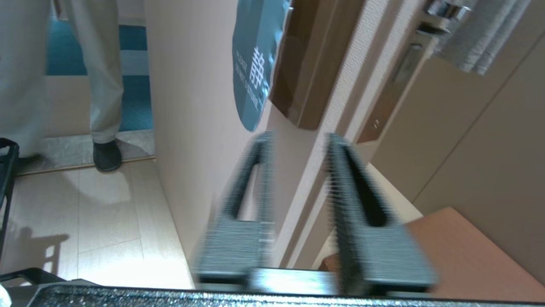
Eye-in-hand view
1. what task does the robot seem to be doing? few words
Possibly opening or going through a door
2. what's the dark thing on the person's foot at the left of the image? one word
Shoe
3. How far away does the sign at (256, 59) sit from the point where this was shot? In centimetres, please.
about 19.2 cm
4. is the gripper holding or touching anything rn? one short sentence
The gripper doesn't appear to be holding anything.
